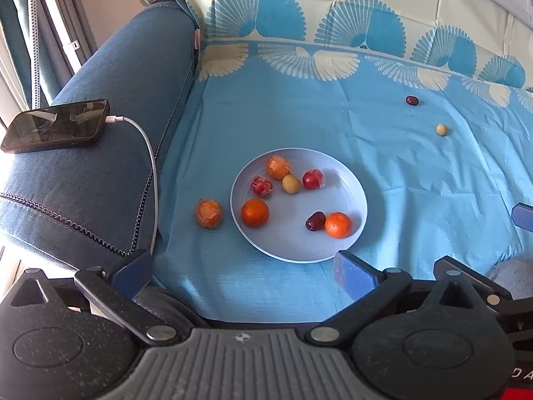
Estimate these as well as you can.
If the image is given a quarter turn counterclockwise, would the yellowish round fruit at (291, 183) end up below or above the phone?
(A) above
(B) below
(A)
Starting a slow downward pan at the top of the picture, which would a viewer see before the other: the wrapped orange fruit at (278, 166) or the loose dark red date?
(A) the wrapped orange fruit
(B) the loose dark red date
(B)
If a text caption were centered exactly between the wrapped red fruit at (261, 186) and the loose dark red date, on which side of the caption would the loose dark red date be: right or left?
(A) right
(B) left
(A)
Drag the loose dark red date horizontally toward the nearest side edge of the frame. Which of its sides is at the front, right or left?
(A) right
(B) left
(A)
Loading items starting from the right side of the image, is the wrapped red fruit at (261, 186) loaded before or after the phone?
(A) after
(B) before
(B)
